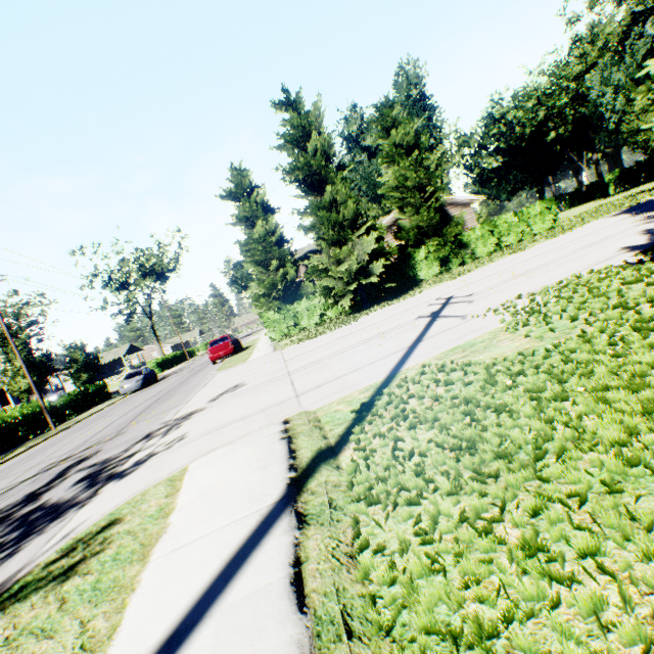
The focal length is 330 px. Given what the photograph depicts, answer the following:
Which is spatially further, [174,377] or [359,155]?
[359,155]

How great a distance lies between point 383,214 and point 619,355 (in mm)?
68498

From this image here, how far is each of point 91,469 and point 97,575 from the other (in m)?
4.92

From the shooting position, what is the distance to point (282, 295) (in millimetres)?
23328

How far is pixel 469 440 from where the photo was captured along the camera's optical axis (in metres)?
2.54

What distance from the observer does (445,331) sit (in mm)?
6582

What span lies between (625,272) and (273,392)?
6777 mm

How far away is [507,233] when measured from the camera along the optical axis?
23469 millimetres

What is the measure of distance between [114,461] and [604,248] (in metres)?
12.7

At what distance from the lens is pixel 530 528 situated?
1.65 meters

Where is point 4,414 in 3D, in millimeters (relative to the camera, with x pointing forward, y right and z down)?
(19359, -19087, 5173)

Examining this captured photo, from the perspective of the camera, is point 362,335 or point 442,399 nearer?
point 442,399

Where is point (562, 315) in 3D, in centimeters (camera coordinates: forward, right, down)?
(482, 347, -17)

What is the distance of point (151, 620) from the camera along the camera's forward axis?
1.98m

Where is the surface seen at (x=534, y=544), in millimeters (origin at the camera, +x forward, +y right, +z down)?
(1578, 1004, 1048)

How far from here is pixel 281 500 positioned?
2.71m

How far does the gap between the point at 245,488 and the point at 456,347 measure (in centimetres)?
376

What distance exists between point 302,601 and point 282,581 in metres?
0.22

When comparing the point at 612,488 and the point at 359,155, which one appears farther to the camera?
the point at 359,155

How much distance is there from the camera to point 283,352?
13938 mm

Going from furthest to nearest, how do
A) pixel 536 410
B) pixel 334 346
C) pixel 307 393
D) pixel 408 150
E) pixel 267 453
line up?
pixel 408 150 → pixel 334 346 → pixel 307 393 → pixel 267 453 → pixel 536 410

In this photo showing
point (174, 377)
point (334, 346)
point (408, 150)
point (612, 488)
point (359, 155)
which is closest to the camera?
point (612, 488)

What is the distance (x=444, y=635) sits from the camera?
4.48 feet
